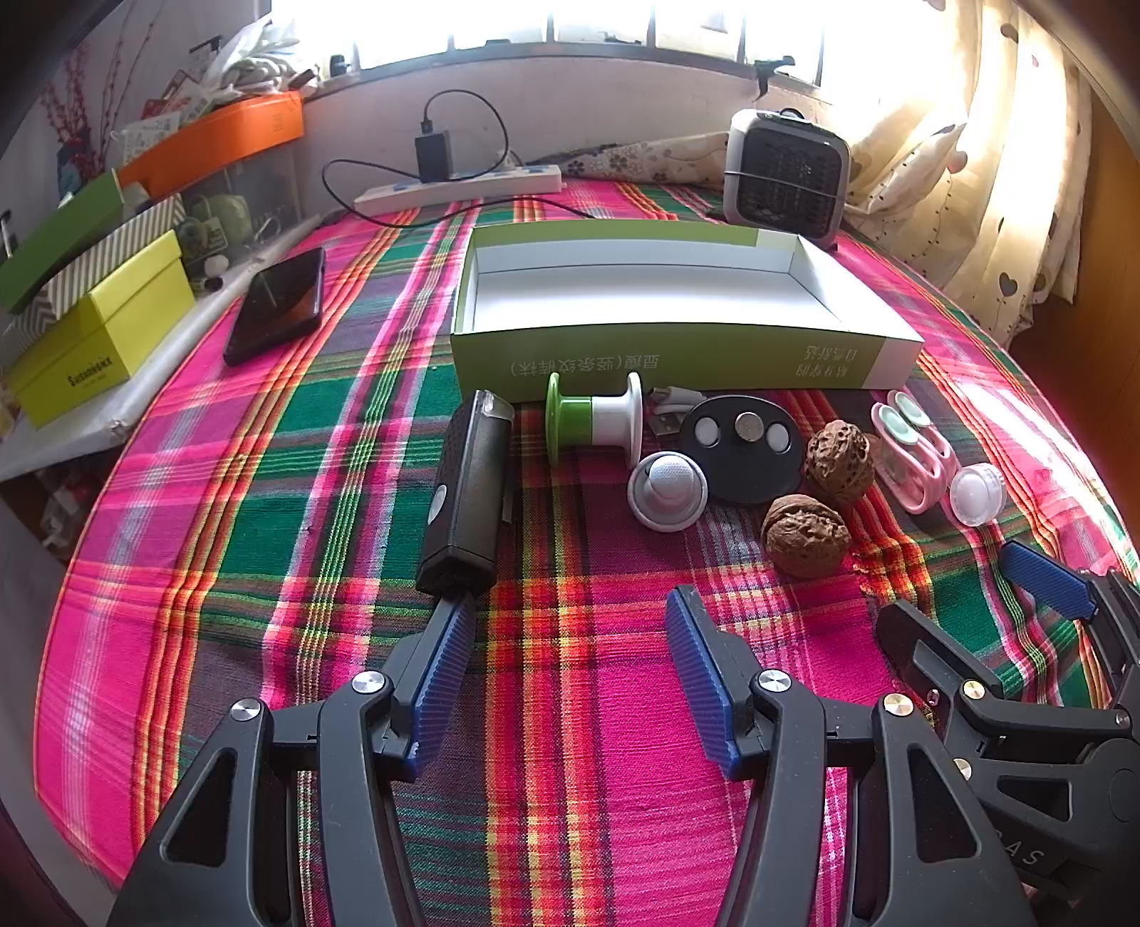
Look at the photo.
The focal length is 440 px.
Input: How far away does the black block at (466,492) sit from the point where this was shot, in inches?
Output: 4.7in
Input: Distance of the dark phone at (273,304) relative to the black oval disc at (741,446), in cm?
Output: 31.6cm
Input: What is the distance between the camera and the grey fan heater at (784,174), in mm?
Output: 289mm
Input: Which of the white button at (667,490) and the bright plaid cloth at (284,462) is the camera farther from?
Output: The bright plaid cloth
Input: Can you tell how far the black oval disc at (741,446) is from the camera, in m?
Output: 0.145m
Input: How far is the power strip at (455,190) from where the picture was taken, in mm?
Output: 419mm
